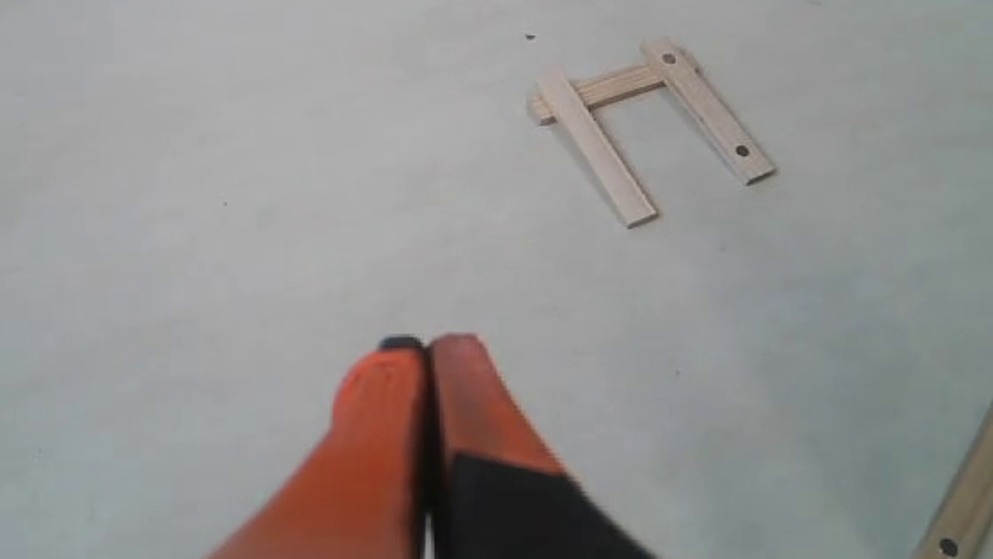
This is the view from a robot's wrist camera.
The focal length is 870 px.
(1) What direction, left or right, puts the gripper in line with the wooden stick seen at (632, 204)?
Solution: right
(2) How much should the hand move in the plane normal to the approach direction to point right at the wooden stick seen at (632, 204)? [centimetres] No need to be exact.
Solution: right: 11, then down: 12
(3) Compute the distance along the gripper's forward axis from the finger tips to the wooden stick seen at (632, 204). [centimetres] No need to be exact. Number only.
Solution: 35
